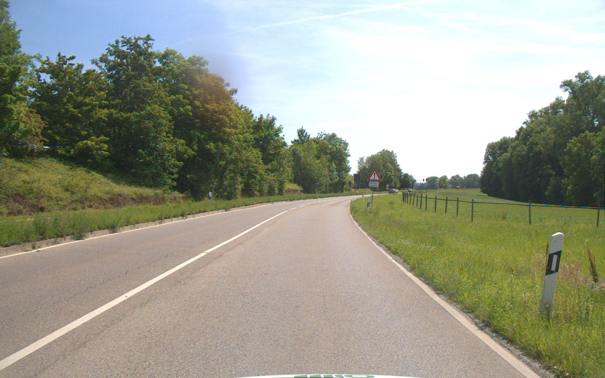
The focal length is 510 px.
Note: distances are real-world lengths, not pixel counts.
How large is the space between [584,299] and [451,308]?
59.2 inches

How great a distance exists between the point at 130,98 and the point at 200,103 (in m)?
7.16

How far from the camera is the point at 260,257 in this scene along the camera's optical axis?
10794 millimetres

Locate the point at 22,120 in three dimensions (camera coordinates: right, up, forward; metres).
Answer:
(-13.99, 3.05, 24.94)

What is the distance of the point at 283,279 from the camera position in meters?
8.23

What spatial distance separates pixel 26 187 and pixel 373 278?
1754 centimetres

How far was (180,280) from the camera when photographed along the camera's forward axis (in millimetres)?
7912

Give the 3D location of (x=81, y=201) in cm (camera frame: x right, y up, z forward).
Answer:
(-1080, -72, 2434)

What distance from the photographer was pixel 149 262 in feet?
31.7

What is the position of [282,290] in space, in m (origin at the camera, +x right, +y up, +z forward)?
(-0.37, -1.46, 7.47)

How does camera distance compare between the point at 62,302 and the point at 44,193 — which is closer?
the point at 62,302

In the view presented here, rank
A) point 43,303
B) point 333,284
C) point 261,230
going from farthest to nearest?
point 261,230 → point 333,284 → point 43,303

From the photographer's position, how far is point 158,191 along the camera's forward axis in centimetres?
3360

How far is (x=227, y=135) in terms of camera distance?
4360 cm

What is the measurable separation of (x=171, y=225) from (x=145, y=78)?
21686 millimetres

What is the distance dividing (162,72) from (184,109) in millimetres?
3148

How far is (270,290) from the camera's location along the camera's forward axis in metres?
7.41

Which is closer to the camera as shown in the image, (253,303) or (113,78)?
(253,303)

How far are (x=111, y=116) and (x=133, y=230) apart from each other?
66.3 feet

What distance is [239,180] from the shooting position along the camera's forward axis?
5094cm

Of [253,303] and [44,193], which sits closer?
[253,303]

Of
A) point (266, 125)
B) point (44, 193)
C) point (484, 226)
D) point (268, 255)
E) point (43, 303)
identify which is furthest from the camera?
point (266, 125)

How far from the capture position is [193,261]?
10020 millimetres
